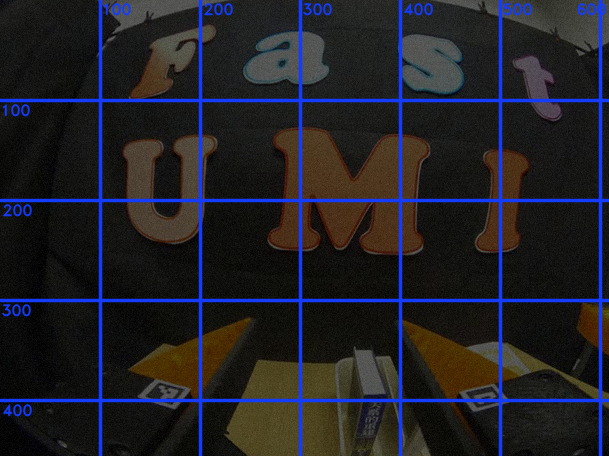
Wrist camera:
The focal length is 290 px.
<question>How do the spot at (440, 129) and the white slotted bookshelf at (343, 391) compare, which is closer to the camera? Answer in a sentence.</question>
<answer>The nearer to the camera, of the spot at (440, 129) and the white slotted bookshelf at (343, 391), is the white slotted bookshelf at (343, 391).</answer>
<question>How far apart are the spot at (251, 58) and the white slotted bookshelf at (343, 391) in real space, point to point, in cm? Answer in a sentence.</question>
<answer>The segment joining the spot at (251, 58) and the white slotted bookshelf at (343, 391) has a length of 93.4 cm.</answer>
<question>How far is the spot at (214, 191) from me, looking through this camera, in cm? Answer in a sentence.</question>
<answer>Measured from the camera, the spot at (214, 191) is 67.8 cm away.</answer>
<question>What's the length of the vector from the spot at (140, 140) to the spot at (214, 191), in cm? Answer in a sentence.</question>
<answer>Taking depth into account, the spot at (140, 140) and the spot at (214, 191) are 31.2 cm apart.</answer>
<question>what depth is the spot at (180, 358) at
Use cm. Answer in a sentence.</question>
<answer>Seen from the camera, the spot at (180, 358) lies at a depth of 10.1 cm.</answer>
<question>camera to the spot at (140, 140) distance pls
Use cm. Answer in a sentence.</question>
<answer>Looking through the camera, the spot at (140, 140) is about 68.4 cm away.</answer>
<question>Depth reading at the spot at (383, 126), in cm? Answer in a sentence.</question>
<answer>The spot at (383, 126) has a depth from the camera of 63.4 cm.</answer>
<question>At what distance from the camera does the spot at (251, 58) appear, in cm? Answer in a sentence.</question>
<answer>Along the camera's viewing axis, the spot at (251, 58) is 64.6 cm out.</answer>
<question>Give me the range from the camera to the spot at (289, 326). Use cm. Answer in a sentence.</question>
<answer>The spot at (289, 326) lies at roughly 70.9 cm from the camera.</answer>
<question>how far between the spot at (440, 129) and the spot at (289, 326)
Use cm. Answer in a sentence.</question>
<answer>The straight-line distance between the spot at (440, 129) and the spot at (289, 326) is 70.4 cm.</answer>
